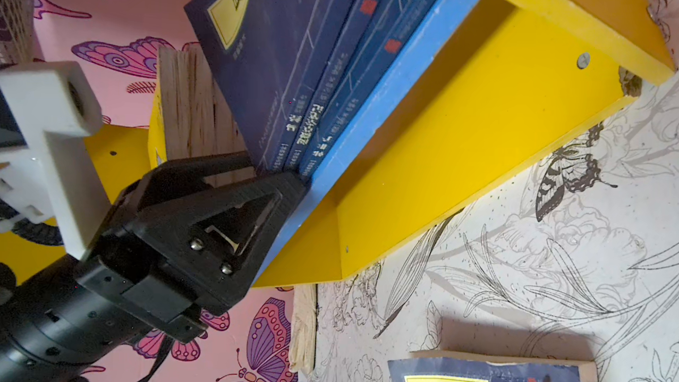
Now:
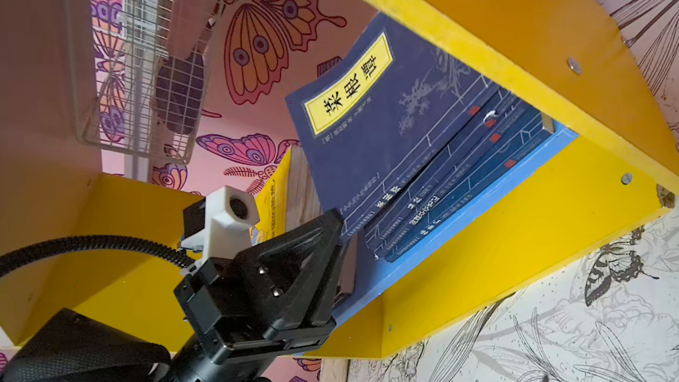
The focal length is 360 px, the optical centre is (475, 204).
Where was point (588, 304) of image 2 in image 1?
[539, 219]
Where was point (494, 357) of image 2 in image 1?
[446, 278]
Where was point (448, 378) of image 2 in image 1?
[404, 299]
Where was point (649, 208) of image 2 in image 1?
[609, 98]
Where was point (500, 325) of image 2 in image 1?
[450, 244]
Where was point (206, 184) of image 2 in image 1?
[111, 106]
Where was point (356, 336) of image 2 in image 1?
[315, 258]
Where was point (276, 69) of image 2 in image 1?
out of view
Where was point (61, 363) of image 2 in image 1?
moved
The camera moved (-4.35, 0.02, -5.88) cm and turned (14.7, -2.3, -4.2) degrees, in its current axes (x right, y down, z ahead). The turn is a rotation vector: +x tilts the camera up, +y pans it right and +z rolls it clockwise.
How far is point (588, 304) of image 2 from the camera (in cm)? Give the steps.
Match in image 1: (539, 219)
Lens distortion: small
Corrected for the turn = (539, 219) rotated by (-14.7, 2.3, 4.2) degrees = (553, 321)
Disparity in x = 553 - 588 = -35 px
Pixels from centre = 553 - 475 = 78 px
Depth = (focal length × move right - pixels from centre × move ahead) / disparity = (360 × (-4.35) - 78 × (-5.88)) / (-35) = (-1566 - (-458.64)) / (-35) = -1107.36 / (-35) = 31.6 cm
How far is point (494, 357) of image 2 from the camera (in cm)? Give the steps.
Match in image 1: (446, 278)
Lens distortion: small, but non-square pixels can throw off triangulation
Estimated depth ≈ 38.8 cm
